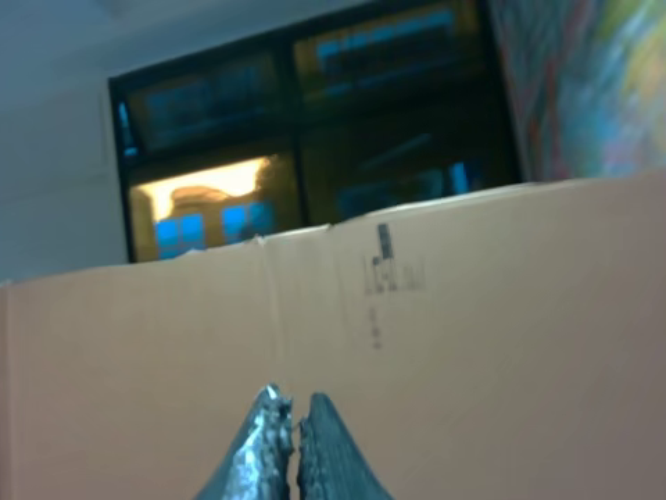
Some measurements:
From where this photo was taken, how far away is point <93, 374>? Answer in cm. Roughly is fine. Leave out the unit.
96
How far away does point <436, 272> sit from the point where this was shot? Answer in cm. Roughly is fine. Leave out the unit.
83
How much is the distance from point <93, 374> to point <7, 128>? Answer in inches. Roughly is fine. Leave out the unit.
138
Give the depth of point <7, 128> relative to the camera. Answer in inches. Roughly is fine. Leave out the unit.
136
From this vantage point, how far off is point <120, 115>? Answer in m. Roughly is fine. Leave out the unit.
3.30
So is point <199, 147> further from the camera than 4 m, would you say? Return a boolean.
False
